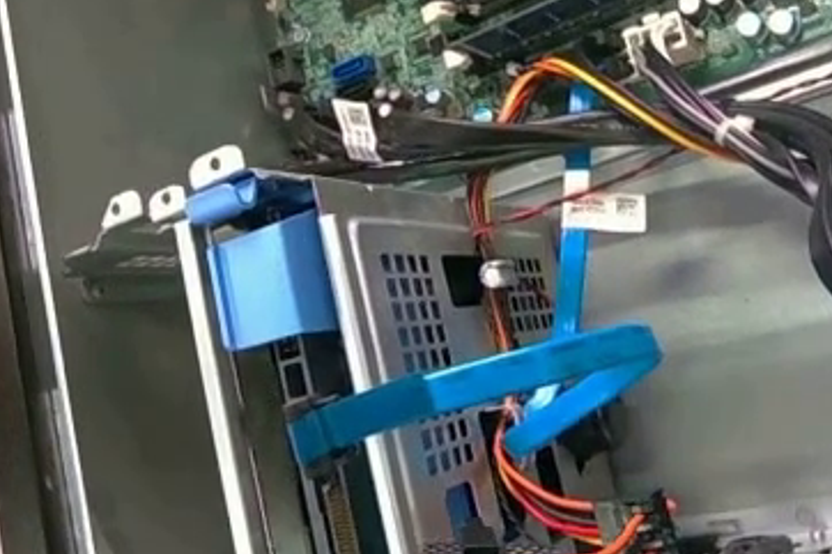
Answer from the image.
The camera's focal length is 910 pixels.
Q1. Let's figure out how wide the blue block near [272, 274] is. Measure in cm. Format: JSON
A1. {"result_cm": 3}

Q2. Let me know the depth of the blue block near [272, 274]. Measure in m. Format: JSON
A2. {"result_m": 0.21}

